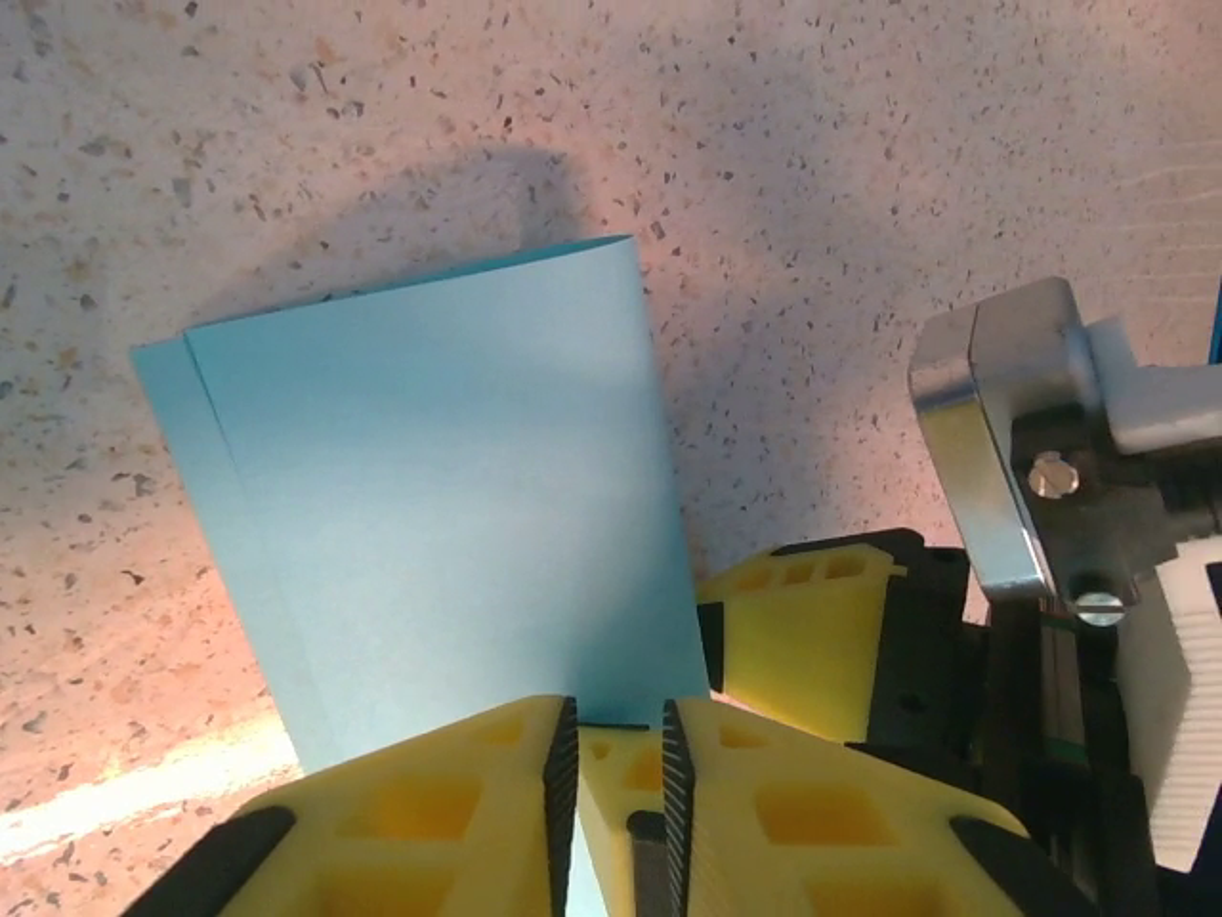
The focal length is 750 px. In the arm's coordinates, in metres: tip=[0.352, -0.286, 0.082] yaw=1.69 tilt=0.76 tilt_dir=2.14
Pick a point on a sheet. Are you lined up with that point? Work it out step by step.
Sheet: at (438, 497)
Going straight down, the gripper lands at: (408, 597)
Offset right in the image: about 0.006 m
Offset up in the image: about 0.018 m
Image right, in the arm's axes = (cos(yaw), sin(yaw)) = (cos(1.69), sin(1.69)) = (-0.119, 0.993)
Image up, in the arm's axes = (-sin(yaw), cos(yaw)) = (-0.993, -0.119)
Move = offset right * image right + offset up * image up = 0.006 * (-0.119, 0.993) + 0.018 * (-0.993, -0.119) = (-0.019, 0.004) m
Goal = tip + move = (0.352, -0.286) + (-0.019, 0.004) = (0.333, -0.282) m
Distance to move = sqrt((-0.019)^2 + 0.004^2) = 0.019 m
Lined up (within 0.02 m)? 0.019 < 0.02, so yes
